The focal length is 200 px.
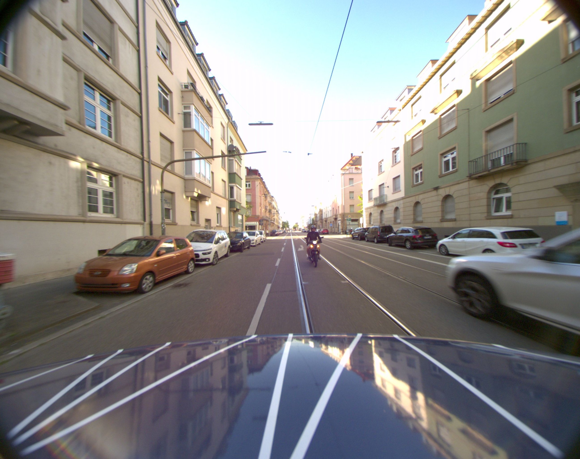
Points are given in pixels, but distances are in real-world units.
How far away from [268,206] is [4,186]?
5573cm

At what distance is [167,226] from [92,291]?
324 inches

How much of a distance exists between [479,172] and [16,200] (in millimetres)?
21589

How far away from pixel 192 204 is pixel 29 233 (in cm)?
1045

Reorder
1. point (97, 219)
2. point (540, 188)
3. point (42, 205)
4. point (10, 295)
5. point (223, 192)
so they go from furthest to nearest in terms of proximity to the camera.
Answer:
point (223, 192) → point (540, 188) → point (97, 219) → point (42, 205) → point (10, 295)

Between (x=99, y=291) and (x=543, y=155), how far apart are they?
18.4 m

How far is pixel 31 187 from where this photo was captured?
234 inches

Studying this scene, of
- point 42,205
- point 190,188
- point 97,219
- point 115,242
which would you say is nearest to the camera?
point 42,205

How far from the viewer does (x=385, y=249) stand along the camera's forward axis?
16623 millimetres

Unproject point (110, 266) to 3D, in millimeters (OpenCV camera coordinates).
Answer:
(-4615, 883, 5211)

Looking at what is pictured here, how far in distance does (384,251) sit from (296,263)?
26.0ft

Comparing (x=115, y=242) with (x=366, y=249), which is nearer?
(x=115, y=242)

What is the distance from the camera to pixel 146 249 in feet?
22.0

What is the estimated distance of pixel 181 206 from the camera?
14089mm

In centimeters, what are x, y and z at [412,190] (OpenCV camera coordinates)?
(1237, -417, 2084)

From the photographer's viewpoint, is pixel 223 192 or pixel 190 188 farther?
pixel 223 192

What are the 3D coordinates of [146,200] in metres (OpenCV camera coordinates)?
(-7.58, -1.65, 10.63)

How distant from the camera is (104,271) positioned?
4.98 meters

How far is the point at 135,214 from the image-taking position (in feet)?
32.5

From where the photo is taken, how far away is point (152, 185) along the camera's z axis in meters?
11.1

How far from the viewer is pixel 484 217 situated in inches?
514

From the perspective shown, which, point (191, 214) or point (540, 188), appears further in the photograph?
point (191, 214)

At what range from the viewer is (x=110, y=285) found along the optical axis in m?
4.86
